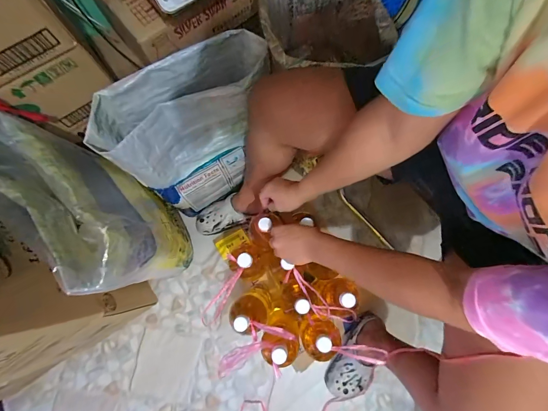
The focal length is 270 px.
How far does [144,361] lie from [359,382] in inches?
25.53

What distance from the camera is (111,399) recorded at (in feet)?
2.63

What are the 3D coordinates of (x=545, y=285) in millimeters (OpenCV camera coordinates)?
(233, 69, 225)

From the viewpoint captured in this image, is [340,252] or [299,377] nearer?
[340,252]

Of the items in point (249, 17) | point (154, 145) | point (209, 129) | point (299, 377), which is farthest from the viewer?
point (299, 377)

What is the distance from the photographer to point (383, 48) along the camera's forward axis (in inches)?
21.25

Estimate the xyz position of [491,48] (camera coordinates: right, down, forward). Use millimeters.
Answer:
(175, -126, 215)

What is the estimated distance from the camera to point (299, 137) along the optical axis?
0.49 metres

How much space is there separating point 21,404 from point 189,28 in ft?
3.69

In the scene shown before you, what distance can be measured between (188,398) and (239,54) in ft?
3.13

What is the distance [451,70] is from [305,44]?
596 millimetres

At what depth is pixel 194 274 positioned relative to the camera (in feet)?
2.86

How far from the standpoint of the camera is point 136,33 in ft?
1.79

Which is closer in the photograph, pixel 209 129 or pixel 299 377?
pixel 209 129

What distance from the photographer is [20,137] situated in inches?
18.34

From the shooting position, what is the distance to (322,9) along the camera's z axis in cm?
63.3

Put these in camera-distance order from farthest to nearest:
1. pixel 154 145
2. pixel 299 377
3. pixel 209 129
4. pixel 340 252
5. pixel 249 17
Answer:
pixel 299 377 → pixel 249 17 → pixel 209 129 → pixel 154 145 → pixel 340 252

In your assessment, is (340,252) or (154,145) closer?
(340,252)

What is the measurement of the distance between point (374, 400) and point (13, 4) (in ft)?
3.89

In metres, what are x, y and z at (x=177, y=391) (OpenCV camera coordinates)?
(-0.294, 0.566, 0.813)

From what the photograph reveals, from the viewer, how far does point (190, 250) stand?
849 mm

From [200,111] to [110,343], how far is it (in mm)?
769

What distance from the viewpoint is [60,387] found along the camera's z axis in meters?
0.80
